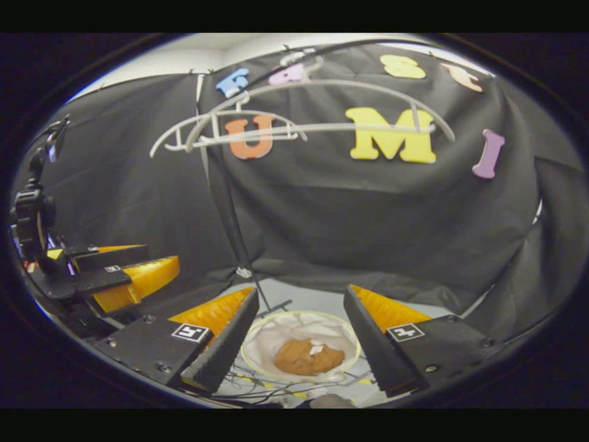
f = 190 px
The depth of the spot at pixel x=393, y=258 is 93 cm.
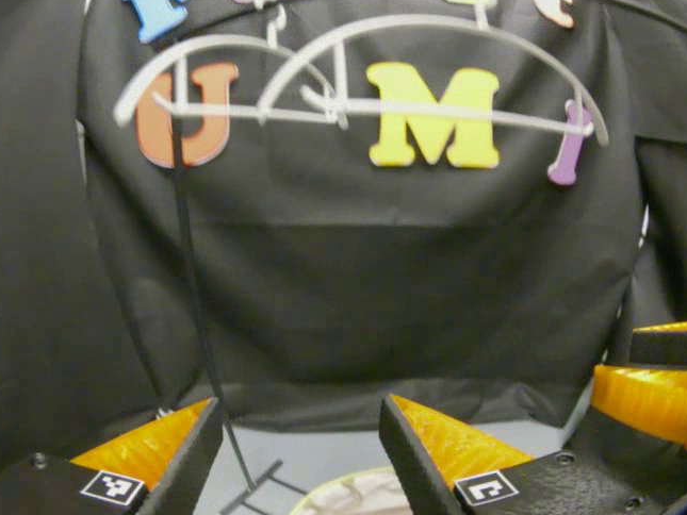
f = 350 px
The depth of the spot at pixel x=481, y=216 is 78 cm.
